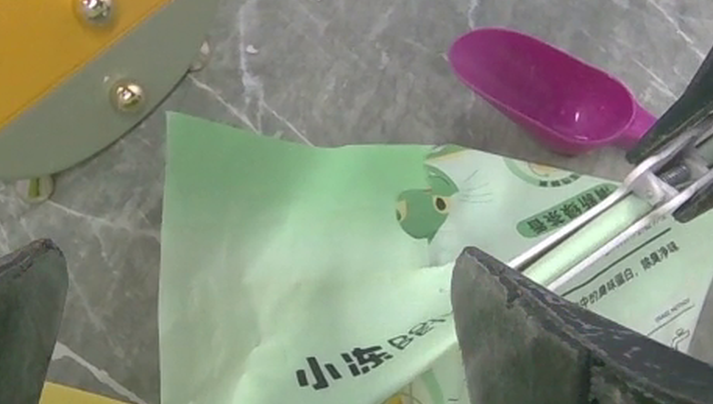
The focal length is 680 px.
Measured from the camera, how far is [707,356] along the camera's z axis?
407 mm

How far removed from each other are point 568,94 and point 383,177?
244mm

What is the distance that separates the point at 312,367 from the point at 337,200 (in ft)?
0.212

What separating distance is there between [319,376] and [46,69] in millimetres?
251

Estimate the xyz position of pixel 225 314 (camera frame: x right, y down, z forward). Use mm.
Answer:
(-42, 35, 211)

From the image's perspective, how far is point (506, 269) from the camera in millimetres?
129

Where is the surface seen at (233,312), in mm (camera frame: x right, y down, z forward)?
(-40, 35, 214)

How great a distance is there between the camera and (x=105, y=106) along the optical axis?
0.419 meters

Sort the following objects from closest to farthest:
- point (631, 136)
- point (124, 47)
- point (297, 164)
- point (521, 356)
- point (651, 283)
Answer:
1. point (521, 356)
2. point (297, 164)
3. point (651, 283)
4. point (124, 47)
5. point (631, 136)

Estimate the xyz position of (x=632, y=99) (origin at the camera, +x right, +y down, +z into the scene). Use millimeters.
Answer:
(174, -66, 445)

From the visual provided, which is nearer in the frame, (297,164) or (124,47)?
(297,164)

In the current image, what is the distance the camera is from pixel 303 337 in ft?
0.753

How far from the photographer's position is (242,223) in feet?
0.737

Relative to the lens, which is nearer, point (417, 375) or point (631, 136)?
point (417, 375)

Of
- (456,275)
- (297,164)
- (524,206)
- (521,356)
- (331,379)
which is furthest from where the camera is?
(524,206)

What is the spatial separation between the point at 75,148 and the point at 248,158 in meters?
0.239

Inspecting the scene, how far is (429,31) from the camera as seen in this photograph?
53.2 centimetres

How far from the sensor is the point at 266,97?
49.7cm

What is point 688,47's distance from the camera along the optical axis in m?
0.527

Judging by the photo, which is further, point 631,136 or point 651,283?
point 631,136

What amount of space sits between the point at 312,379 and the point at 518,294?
12.1 centimetres

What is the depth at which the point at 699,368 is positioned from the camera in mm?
89

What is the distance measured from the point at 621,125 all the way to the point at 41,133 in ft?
1.182
